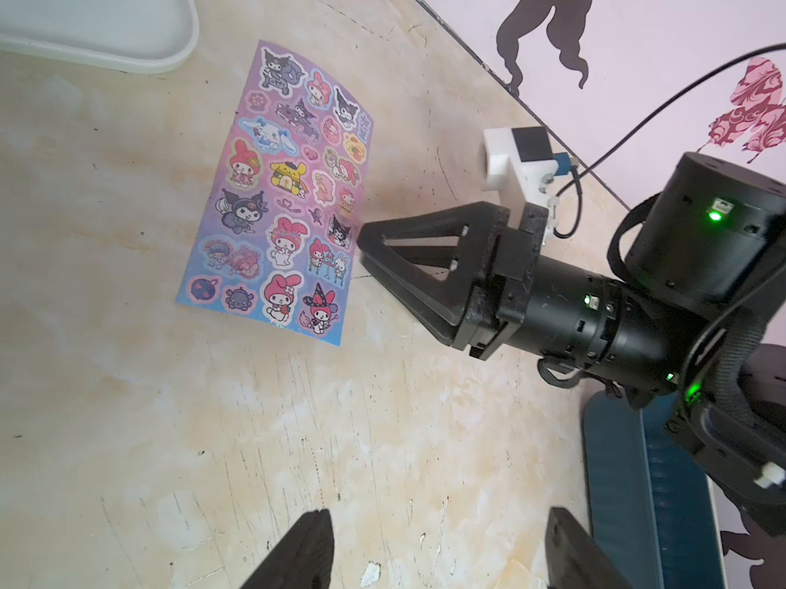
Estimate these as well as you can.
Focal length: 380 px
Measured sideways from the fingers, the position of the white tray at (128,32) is 15 cm to the left.
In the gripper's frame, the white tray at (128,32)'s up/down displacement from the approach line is 12 cm up.
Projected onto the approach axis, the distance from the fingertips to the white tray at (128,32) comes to 16 cm.
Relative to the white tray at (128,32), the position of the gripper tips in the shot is lower.
